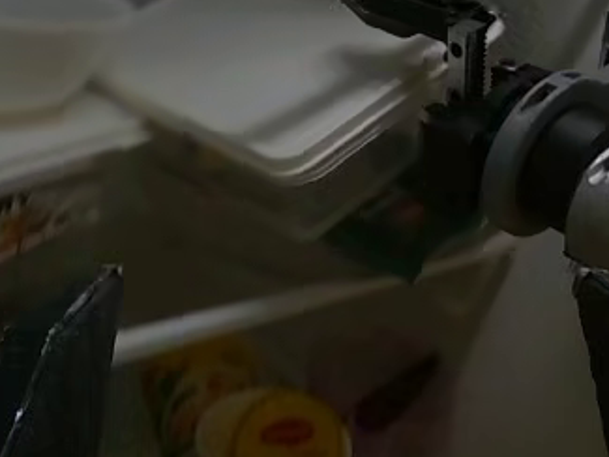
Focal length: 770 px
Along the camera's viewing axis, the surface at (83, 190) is 362mm out.
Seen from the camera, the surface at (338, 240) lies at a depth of 370mm.
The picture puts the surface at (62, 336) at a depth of 86mm.
